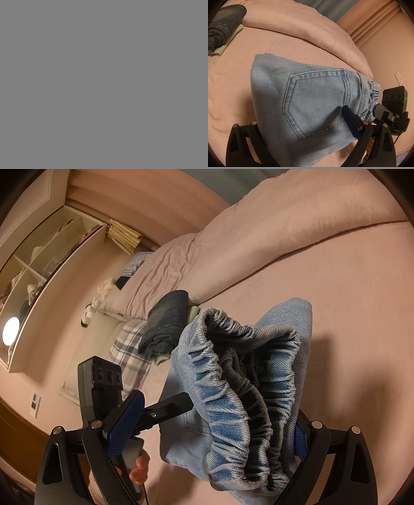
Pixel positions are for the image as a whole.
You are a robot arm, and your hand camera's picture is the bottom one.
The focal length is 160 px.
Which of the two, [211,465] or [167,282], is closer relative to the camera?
[211,465]

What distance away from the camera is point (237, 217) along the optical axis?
50.8cm

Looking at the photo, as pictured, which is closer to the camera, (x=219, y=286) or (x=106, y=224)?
(x=219, y=286)

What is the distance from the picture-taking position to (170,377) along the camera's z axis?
0.166 meters

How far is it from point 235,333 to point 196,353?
0.022m

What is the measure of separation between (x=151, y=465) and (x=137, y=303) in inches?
28.05

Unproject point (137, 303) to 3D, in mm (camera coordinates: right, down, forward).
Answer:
(-354, -212, 741)

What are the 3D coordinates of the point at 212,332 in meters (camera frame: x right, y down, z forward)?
(0.003, -0.006, 0.082)

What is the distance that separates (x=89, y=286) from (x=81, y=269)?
0.626ft

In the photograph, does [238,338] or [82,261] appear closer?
[238,338]

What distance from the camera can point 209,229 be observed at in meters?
0.694

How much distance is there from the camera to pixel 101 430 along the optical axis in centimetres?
6.0

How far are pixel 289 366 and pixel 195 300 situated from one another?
0.486 metres

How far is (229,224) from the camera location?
548 millimetres

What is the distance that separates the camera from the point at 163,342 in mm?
450

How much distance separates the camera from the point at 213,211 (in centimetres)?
72.9

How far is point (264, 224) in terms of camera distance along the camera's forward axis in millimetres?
267

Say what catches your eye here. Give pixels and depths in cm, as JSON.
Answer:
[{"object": "elastic waistband", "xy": [233, 376], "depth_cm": 8.4}, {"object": "plaid pillow", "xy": [129, 347], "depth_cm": 68.4}]
